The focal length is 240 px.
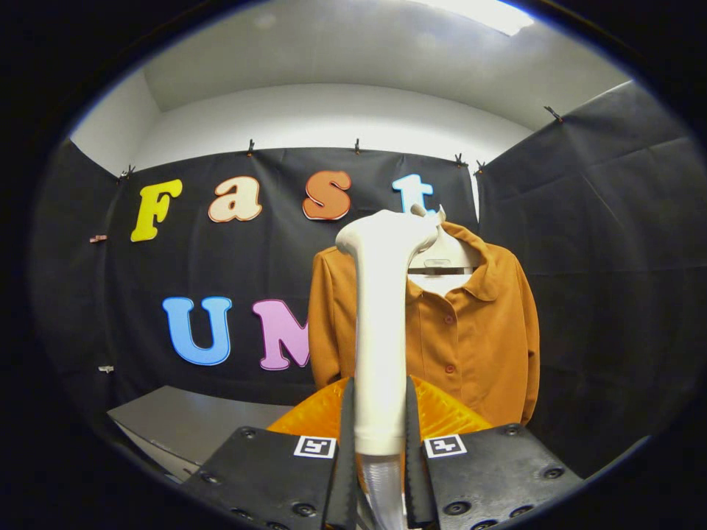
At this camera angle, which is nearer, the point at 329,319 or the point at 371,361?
the point at 371,361

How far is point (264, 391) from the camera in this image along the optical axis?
2.477 ft

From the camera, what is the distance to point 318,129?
1074 millimetres

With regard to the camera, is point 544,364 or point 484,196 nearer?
point 544,364

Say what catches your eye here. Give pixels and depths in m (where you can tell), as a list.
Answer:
- black cloth wall (612, 244)
- grey table (193, 422)
- garment steamer (380, 324): 0.127 m
- pale hanger (441, 254)
- shirt (465, 331): 0.349 m

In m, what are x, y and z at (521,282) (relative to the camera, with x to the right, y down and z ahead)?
(0.321, 0.036, 0.383)

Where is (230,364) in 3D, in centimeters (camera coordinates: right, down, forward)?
(-47.6, 41.9, 75.3)

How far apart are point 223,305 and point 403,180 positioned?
3.248 ft

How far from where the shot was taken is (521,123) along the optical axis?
1.63 meters

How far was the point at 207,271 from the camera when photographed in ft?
2.65

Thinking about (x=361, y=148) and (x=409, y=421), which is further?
(x=361, y=148)

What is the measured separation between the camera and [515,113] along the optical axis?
1.51m

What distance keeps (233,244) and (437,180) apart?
1007mm

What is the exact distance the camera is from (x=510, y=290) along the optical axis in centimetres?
36.8

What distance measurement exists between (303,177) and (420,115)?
1013 millimetres

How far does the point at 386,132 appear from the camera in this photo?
1.16 metres

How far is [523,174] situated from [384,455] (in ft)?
3.90

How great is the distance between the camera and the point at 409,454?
55 mm
